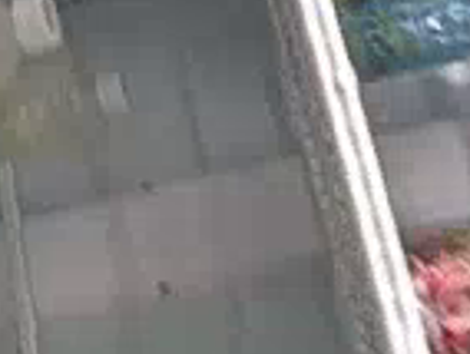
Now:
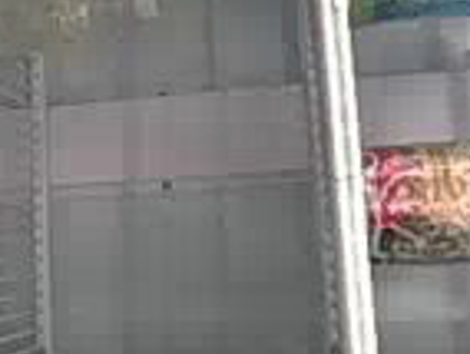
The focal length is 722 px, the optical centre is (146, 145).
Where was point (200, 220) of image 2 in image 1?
[209, 323]
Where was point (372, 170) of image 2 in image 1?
[420, 279]
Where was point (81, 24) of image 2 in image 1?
[41, 128]
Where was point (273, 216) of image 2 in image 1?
[291, 308]
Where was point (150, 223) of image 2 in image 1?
[154, 335]
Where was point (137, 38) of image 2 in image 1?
[110, 128]
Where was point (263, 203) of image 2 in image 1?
[277, 295]
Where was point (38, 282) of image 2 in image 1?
out of view
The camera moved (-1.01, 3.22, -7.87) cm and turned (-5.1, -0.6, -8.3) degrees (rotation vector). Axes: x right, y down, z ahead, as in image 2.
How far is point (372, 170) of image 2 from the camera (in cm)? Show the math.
Match in image 1: (420, 279)
Lens distortion: small
Without the rotation = (420, 279) rotated by (5.1, 0.6, 8.3) degrees = (407, 252)
Shift in y = 252 − 170 = 82 px
Pixels from centre = 252 − 145 = 107 px
Depth = (focal length × move down − pixels from centre × move ahead) ÷ shift = (722 × 3.22 − 107 × (-7.87)) ÷ 82 = (2324.84 − (-842.09)) ÷ 82 = 3166.93 ÷ 82 = 38.6 cm
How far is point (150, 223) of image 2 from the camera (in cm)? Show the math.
Match in image 1: (154, 335)
Lens distortion: small
Without the rotation = (154, 335) rotated by (5.1, 0.6, 8.3) degrees = (139, 268)
Shift in y = 268 − 223 = 45 px
Pixels from centre = 268 − 145 = 123 px
Depth = (focal length × move down − pixels from centre × move ahead) ÷ shift = (722 × 3.22 − 123 × (-7.87)) ÷ 45 = (2324.84 − (-968.01)) ÷ 45 = 3292.85 ÷ 45 = 73.2 cm
